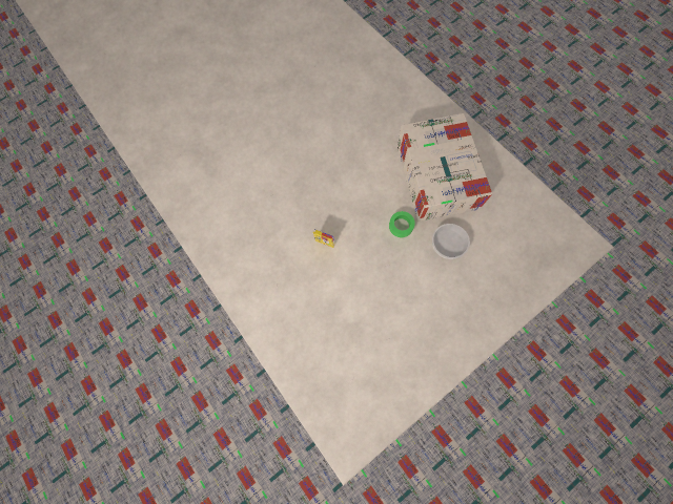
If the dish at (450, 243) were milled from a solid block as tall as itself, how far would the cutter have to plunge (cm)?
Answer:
1.7 cm
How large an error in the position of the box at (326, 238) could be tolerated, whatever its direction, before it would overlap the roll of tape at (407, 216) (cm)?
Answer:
11.4 cm
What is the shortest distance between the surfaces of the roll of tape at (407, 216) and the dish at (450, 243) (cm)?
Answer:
3.8 cm
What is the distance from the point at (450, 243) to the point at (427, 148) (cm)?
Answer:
18.8 cm
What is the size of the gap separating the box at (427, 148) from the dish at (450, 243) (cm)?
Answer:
2.3 cm
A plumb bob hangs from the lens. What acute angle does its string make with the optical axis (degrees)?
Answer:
17 deg
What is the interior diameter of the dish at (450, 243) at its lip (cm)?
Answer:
6.5 cm
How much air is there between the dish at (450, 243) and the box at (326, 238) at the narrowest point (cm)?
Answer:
18.7 cm
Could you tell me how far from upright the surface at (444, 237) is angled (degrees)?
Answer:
89 deg
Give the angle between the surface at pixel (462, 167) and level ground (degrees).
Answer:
0 deg
